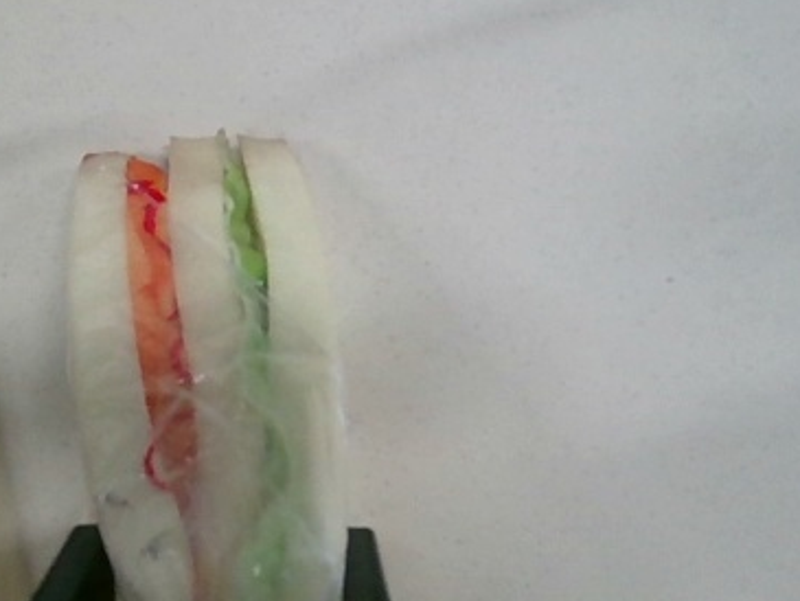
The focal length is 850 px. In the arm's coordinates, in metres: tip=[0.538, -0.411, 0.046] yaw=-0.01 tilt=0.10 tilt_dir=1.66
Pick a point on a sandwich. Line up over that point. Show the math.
Sandwich: pixel (209, 461)
Going straight down, the gripper lands at: (228, 569)
Gap right in the image ≈ 0.000 m
Gap up in the image ≈ 0.027 m
Image right, in the arm's axes = (cos(yaw), sin(yaw)) = (cos(-0.01), sin(-0.01)) = (1.000, -0.010)
Image up, in the arm's axes = (-sin(yaw), cos(yaw)) = (0.010, 1.000)
Move = gap right × image right + gap up × image up = 0.000 × (1.000, -0.010) + 0.027 × (0.010, 1.000) = (0.000, 0.027) m
Target = tip + move = (0.538, -0.411) + (0.000, 0.027) = (0.538, -0.384) m
Length of the move = √(0.000² + 0.027²) = 0.027 m
Lined up to begin with (within 0.02 m)? 0.027 ≥ 0.02, so no
